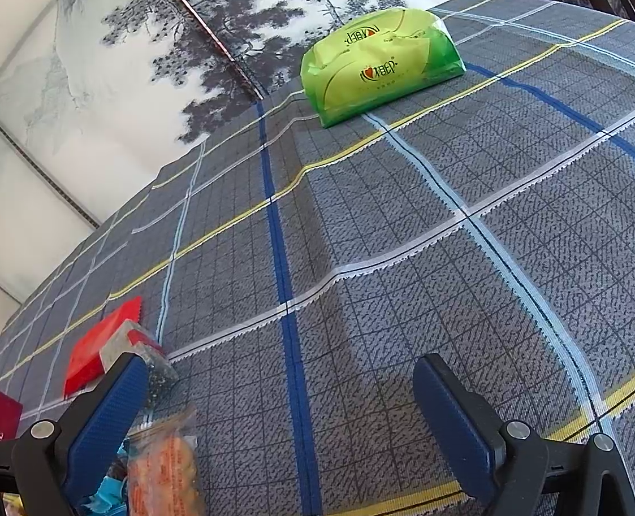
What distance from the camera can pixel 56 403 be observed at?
0.798 feet

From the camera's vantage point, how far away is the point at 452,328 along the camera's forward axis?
0.417 ft

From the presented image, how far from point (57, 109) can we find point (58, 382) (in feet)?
1.88

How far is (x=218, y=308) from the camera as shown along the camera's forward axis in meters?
0.21

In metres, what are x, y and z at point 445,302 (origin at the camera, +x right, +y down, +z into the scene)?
(0.053, 0.018, 0.136)

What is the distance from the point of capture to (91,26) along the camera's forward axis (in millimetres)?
435

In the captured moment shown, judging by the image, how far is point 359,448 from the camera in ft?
0.37

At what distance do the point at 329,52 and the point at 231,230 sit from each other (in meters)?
0.17

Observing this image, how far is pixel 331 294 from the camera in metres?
0.16

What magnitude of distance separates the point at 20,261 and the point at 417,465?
1.09m

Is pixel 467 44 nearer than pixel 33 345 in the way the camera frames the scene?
Yes

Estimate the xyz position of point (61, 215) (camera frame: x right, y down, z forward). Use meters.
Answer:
(-0.623, -0.108, 0.680)

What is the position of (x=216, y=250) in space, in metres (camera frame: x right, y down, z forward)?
(-0.077, -0.006, 0.258)

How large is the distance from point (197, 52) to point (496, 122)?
55.2cm

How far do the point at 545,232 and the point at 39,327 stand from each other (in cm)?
61.9

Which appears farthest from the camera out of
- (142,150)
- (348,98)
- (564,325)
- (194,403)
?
(142,150)

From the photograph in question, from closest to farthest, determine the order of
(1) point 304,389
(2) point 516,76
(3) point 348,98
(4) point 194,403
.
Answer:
(1) point 304,389, (4) point 194,403, (2) point 516,76, (3) point 348,98

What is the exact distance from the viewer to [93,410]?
0.07 metres

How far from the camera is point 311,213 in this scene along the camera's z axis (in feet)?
0.71

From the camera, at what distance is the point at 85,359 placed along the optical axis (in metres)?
0.23

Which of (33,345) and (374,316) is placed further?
(33,345)

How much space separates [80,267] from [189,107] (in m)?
0.36

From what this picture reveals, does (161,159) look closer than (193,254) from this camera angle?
No
